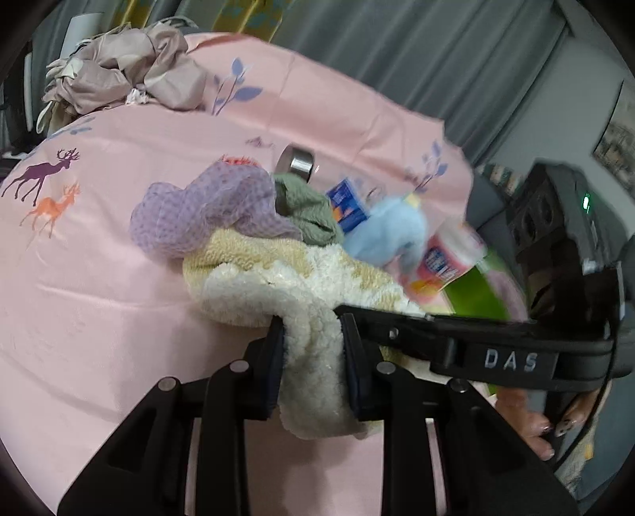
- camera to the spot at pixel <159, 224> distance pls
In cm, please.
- About 13.0 centimeters.
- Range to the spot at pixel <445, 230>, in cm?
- Estimated at 24.0 centimeters.
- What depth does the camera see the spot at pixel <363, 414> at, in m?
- 0.067 meters, roughly.
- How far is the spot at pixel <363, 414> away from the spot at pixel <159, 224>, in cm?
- 14.9 centimeters or so.
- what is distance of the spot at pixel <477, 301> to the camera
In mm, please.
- Depth: 271 millimeters.
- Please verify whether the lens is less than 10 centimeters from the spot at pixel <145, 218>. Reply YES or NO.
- NO.
